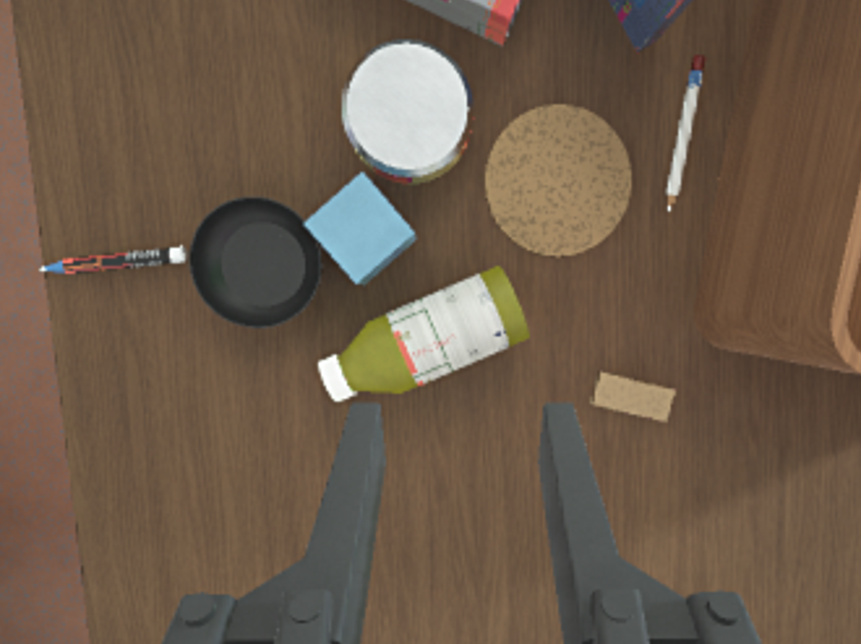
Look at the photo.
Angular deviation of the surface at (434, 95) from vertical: 90°
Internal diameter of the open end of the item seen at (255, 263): 8.4 centimeters
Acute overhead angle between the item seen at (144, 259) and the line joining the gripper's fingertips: 6°
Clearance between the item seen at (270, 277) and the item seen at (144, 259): 1.4 centimeters
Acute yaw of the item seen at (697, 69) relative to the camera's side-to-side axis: 81°
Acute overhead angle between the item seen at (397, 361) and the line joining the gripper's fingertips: 23°
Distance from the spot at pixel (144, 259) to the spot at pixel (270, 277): 8.3 centimeters
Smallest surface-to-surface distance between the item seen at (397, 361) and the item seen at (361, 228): 2.5 centimeters
